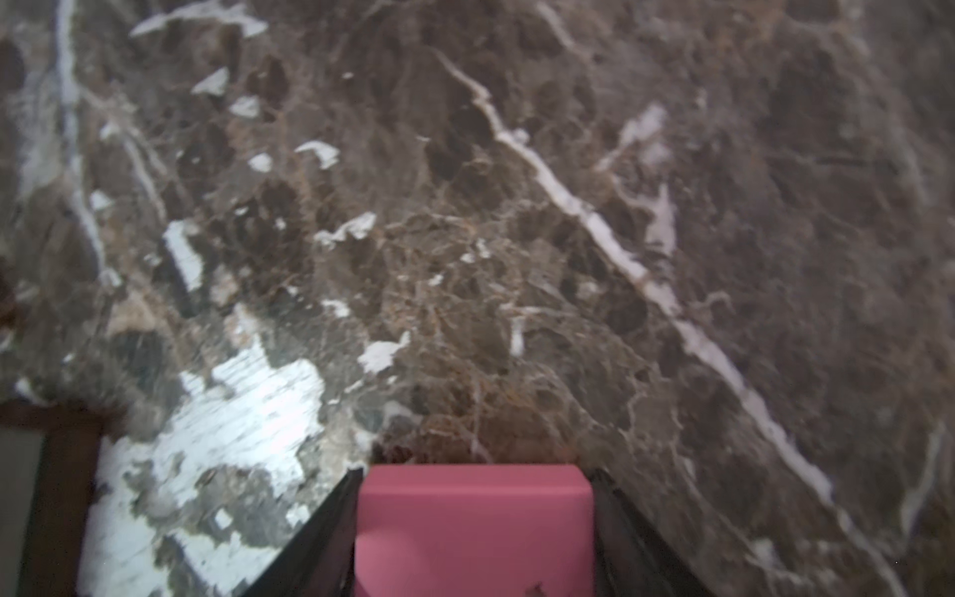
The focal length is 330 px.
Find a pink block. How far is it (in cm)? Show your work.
Position in the image: (462, 529)
Edges: (357, 531), (593, 531)
Span in the image = 593 - 357 = 236 px
Physical span ≈ 5.8 cm
Distance = focal length * physical span / span in the image = 330 * 5.8 / 236 = 8.1 cm
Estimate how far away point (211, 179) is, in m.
0.104
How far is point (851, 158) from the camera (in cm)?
10.5
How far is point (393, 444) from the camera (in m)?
0.100
